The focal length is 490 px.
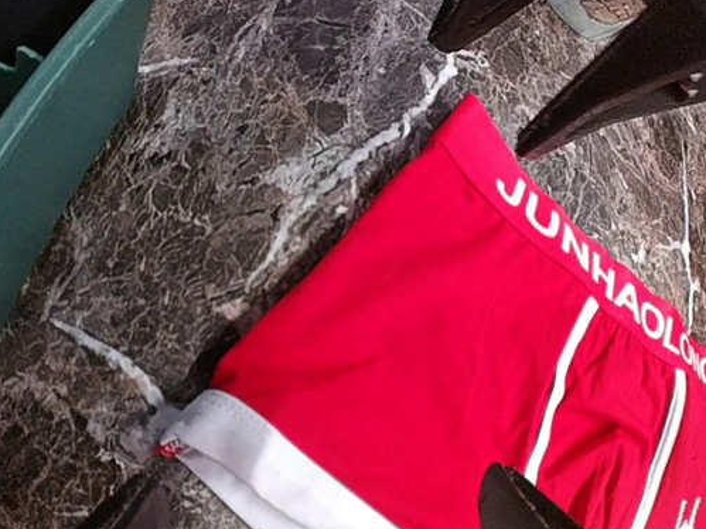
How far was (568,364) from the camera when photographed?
0.200m

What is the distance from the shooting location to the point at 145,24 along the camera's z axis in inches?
4.13

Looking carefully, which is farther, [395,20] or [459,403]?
[395,20]

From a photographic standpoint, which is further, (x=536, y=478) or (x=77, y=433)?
(x=536, y=478)

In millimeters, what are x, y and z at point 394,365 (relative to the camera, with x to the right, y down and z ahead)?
(15, 35, 168)

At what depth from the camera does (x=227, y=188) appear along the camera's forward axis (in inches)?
6.34

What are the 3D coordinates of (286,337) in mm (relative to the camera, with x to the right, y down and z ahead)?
(-21, 23, 153)

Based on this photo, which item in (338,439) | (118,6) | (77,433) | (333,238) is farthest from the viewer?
(333,238)

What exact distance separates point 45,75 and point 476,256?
16.4 cm

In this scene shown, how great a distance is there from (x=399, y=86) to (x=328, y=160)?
0.176 feet

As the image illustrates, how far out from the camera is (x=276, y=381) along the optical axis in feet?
0.484

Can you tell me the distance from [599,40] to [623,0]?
0.055 meters

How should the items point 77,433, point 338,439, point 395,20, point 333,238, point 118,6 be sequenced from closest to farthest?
point 118,6, point 77,433, point 338,439, point 333,238, point 395,20

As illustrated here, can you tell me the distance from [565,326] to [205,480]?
0.526 ft

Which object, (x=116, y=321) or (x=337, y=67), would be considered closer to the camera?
(x=116, y=321)

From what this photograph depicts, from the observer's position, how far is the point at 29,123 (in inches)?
2.52

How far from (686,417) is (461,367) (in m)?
0.173

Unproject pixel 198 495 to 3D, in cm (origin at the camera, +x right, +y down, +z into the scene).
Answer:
(-4.7, 7.4, 13.7)

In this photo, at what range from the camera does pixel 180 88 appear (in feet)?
0.527

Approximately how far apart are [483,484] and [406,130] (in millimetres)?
147

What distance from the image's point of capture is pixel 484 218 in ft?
0.653

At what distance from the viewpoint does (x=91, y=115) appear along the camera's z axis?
0.106m

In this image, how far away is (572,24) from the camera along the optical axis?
0.914ft
